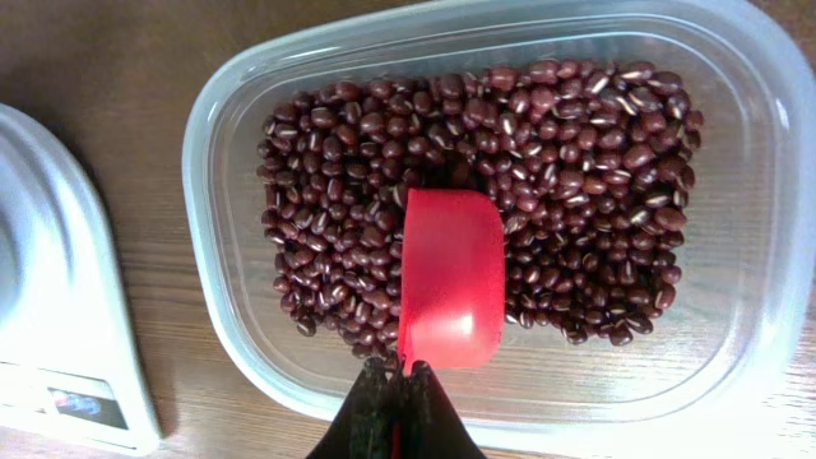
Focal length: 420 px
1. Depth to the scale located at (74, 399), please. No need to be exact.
26 cm
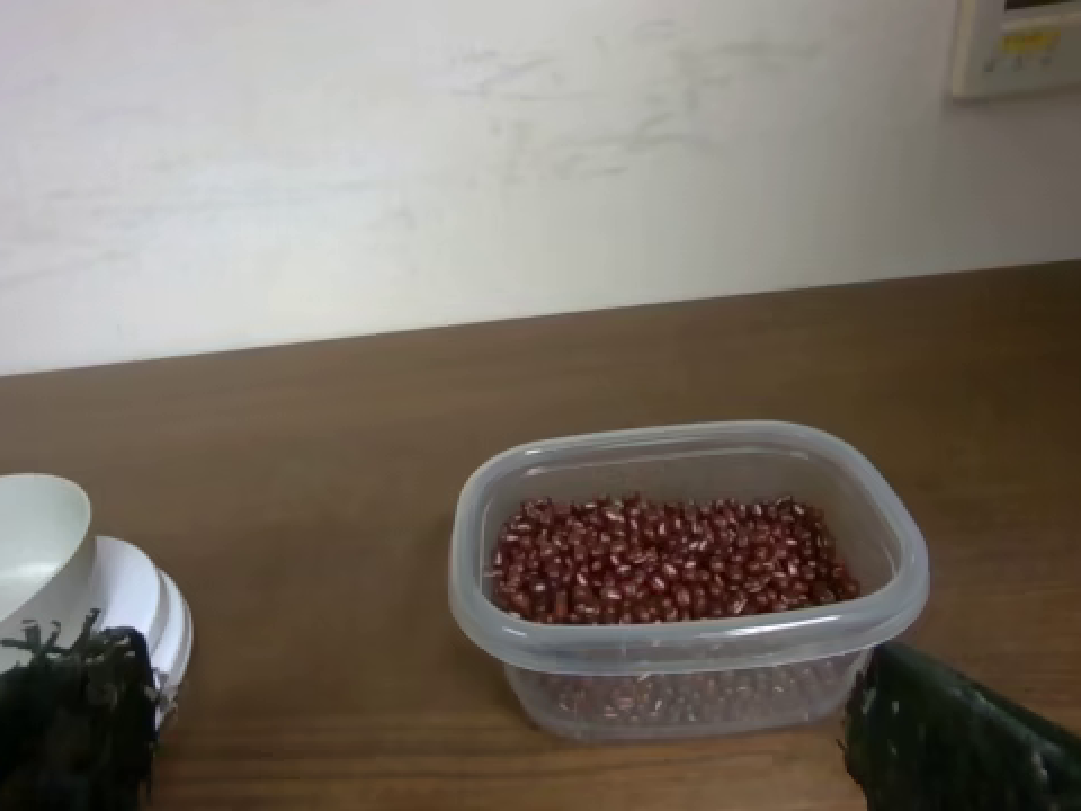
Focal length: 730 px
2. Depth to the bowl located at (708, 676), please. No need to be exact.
24 cm
